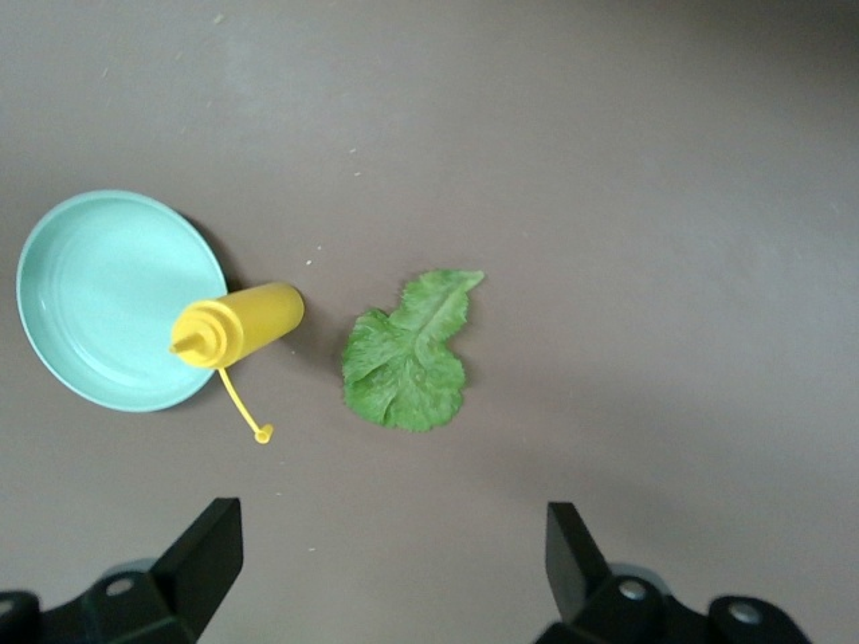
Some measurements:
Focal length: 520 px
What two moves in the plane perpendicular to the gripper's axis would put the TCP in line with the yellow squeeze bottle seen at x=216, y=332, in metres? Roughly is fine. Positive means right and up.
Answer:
[-0.13, 0.04]
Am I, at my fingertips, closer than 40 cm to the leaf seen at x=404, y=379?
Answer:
Yes.
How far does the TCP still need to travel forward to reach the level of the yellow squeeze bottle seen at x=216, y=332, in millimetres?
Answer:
173
